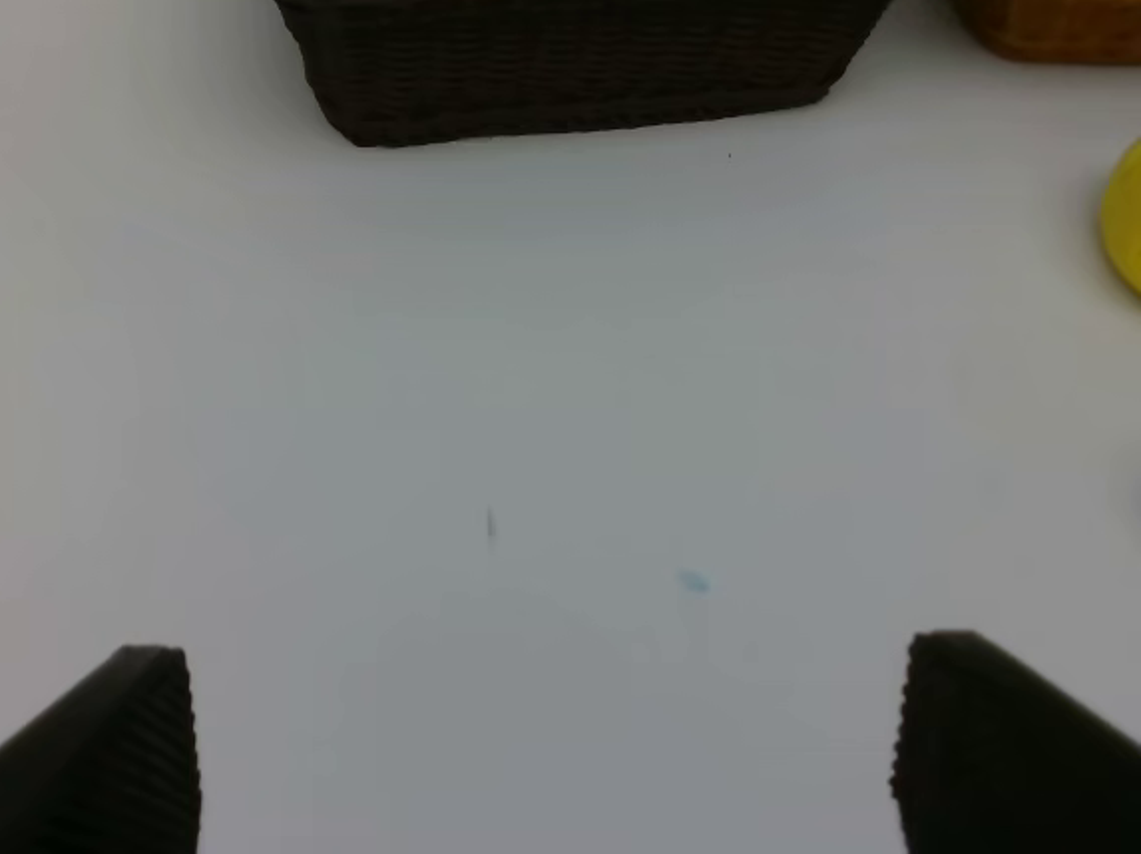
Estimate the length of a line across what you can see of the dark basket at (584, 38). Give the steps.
Real size ≈ 25.3 cm
Edge pixels: (285, 22), (877, 22)
Size in the image = 877 - 285 = 592 px
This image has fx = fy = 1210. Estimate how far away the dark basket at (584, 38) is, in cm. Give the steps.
Depth = focal length × real size / size in the image = 1210 × 25.3 / 592 = 51.7 cm
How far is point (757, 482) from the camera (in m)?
0.447
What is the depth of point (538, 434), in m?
0.453
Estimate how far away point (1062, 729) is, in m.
0.091
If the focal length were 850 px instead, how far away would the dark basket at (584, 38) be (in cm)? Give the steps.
Depth = focal length × real size / size in the image = 850 × 25.3 / 592 = 36.3 cm
